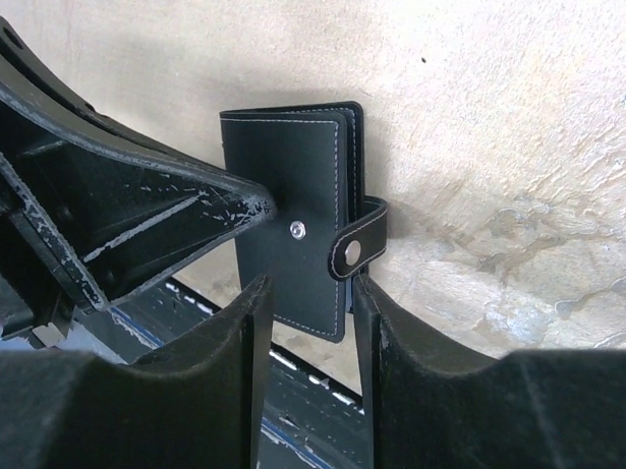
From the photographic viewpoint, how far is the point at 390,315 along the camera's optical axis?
0.329ft

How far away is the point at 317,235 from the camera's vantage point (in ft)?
0.590

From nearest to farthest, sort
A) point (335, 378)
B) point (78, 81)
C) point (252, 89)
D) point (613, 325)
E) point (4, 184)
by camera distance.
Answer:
point (4, 184)
point (613, 325)
point (252, 89)
point (335, 378)
point (78, 81)

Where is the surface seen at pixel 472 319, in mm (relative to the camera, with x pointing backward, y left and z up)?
(-177, -71, -38)

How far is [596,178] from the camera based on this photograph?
0.445 ft

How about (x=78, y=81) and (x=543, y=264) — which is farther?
(x=78, y=81)

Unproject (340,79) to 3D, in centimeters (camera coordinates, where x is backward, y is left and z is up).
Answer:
(-17.5, -1.2, 6.8)

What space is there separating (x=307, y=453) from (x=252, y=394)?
0.635ft

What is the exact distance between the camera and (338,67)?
0.570ft

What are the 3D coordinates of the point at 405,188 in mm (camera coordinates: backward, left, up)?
(-174, -40, 20)

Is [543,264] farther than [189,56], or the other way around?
[189,56]

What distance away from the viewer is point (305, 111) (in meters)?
0.168

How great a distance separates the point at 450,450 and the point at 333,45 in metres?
0.163

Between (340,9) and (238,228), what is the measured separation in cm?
10.1

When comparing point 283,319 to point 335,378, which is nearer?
point 283,319

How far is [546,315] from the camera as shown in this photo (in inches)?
6.25

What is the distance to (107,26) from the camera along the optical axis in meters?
0.244

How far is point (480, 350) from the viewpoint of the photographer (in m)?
0.179

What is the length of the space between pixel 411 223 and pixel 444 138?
0.128 feet

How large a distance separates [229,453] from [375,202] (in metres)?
0.127

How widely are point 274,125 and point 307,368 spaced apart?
0.147 meters

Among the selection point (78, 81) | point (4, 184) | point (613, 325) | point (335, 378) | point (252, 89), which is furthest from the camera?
point (78, 81)

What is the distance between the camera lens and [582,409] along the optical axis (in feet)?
0.102
